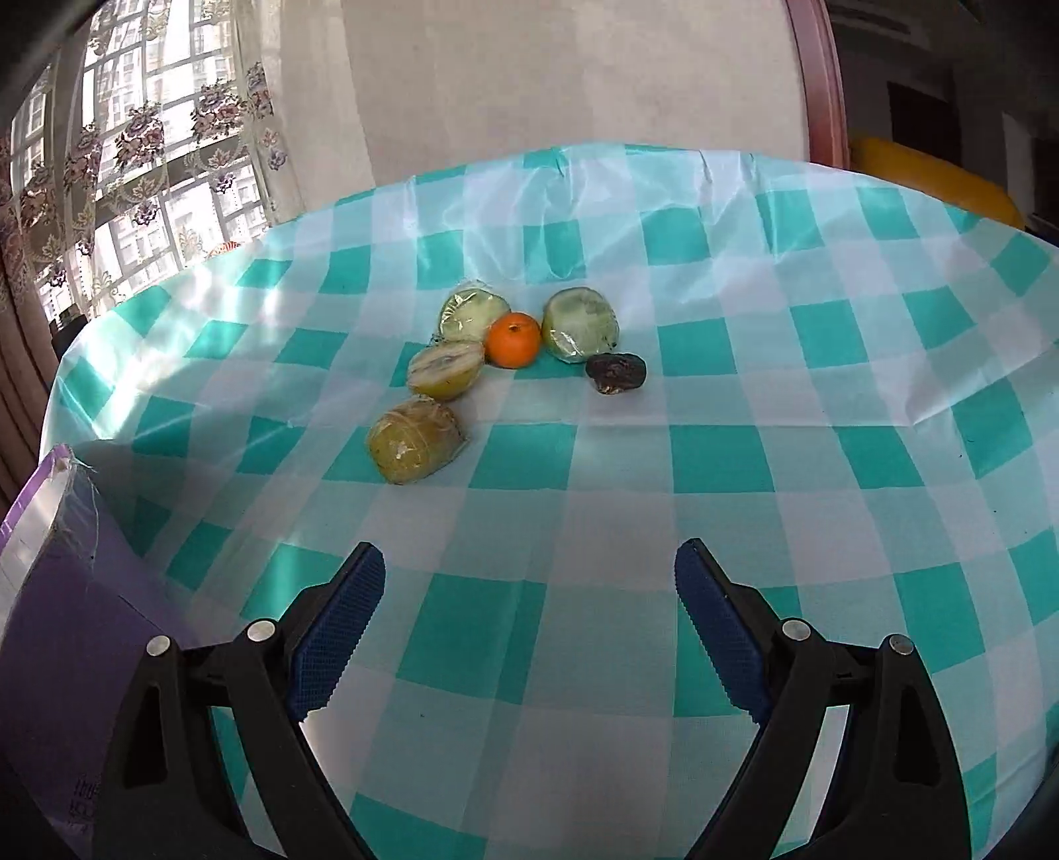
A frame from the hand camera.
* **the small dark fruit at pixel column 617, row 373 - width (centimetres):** 2.9
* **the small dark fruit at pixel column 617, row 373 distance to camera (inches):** 10.5
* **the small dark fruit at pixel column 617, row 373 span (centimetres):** 4.2
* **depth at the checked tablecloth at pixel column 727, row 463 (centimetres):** 21.5
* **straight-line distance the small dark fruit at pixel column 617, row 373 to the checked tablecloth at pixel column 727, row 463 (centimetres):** 9.5
